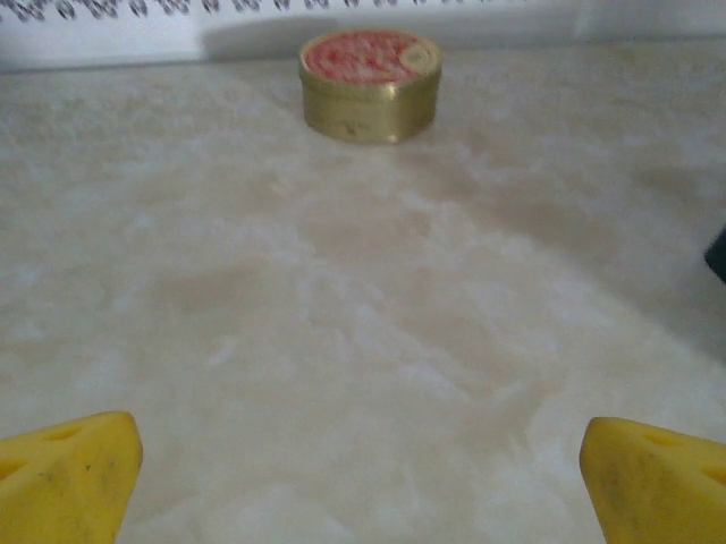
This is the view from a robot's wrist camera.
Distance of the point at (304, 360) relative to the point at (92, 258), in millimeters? 131 millimeters
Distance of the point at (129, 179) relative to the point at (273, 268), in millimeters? 127 millimeters
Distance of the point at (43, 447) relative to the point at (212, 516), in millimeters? 88 millimeters
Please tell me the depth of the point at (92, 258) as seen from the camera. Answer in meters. 0.230 meters
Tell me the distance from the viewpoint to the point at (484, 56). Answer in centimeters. 39.7 centimeters
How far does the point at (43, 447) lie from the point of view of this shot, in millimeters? 75 millimeters
